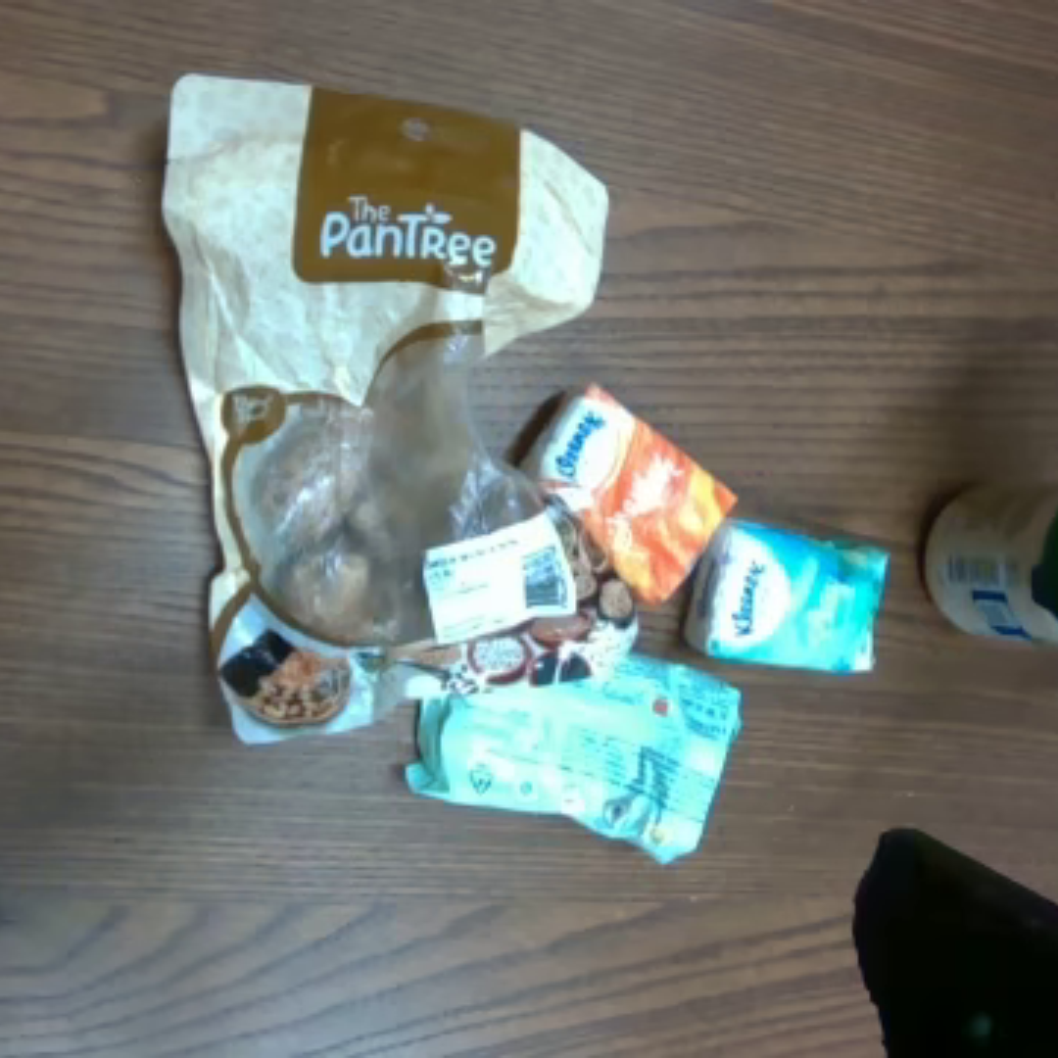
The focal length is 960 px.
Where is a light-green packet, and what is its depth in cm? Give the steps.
Position in the image: (595, 750)
Endpoints: (439, 697), (719, 777)
Size in pixels = √((719 - 439)² + (777 - 697)²) = 291 px
Real size ≈ 10.6 cm
Depth = focal length · real size / size in pixels = 960 · 10.6 / 291 = 35.0 cm
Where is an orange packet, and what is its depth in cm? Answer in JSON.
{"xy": [648, 501], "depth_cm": 35.1}
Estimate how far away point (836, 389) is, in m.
0.406
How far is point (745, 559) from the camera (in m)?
0.359
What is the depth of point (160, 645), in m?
0.335
